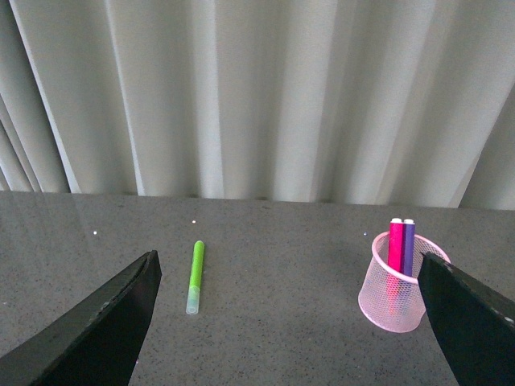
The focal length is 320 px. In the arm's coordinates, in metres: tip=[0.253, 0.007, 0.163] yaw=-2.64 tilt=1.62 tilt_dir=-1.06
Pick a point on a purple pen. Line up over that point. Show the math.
Purple pen: pixel (408, 240)
Where the gripper would land: below the image
Gap right in the image ≈ 0.176 m
Gap up in the image ≈ 0.235 m
Image right, in the arm's axes = (cos(yaw), sin(yaw)) = (cos(-2.64), sin(-2.64)) = (-0.877, -0.481)
Image up, in the arm's axes = (-sin(yaw), cos(yaw)) = (0.481, -0.877)
Move = gap right × image right + gap up × image up = 0.176 × (-0.877, -0.481) + 0.235 × (0.481, -0.877) = (-0.041, -0.291) m
New position = tip + move = (0.253, 0.007) + (-0.041, -0.291) = (0.212, -0.284) m
Distance to move = √((-0.041)² + (-0.291)²) = 0.294 m
Lined up before the move (within 0.02 m)? 0.294 ≥ 0.02, so no
